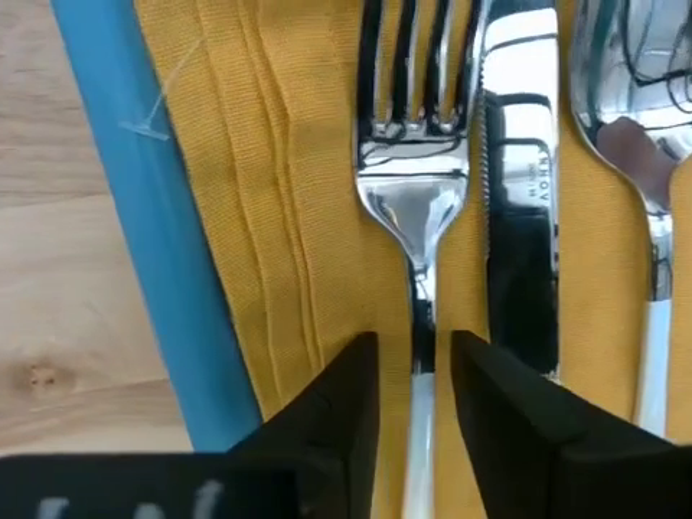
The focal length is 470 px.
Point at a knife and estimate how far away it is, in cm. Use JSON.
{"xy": [519, 172], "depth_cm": 10.0}
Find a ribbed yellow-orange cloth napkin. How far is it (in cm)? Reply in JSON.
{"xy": [263, 188], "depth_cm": 9.8}
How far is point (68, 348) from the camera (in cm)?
11.8
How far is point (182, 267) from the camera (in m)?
0.103
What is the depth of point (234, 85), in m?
0.093
